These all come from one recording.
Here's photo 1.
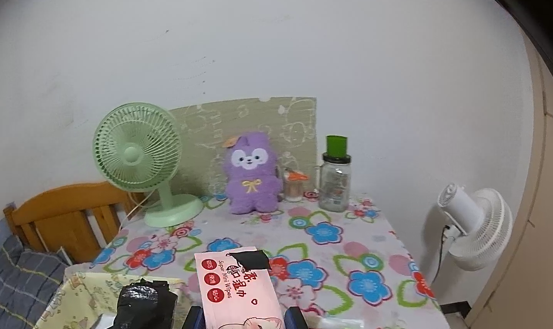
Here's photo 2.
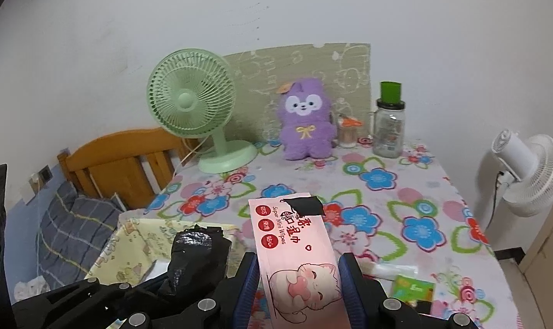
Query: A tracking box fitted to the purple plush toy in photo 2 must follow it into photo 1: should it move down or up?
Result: Down
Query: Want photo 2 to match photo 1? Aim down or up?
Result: Up
